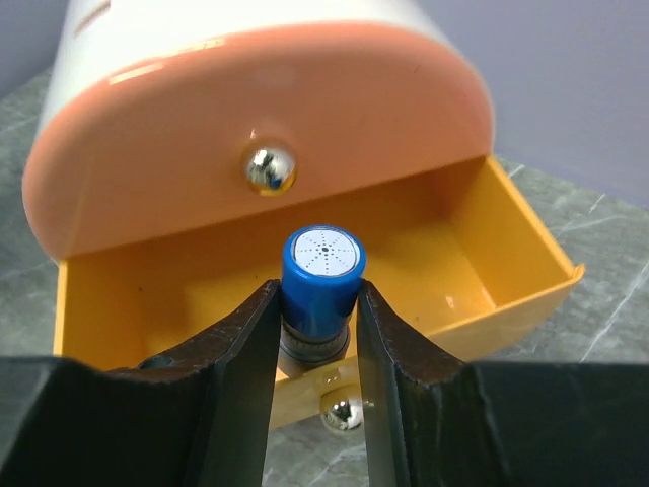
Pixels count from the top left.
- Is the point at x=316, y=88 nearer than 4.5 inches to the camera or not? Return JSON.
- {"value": false}
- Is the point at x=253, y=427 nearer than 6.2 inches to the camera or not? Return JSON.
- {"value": true}
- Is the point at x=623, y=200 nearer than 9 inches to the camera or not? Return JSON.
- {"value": false}
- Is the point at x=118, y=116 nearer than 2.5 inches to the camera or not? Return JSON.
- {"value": false}
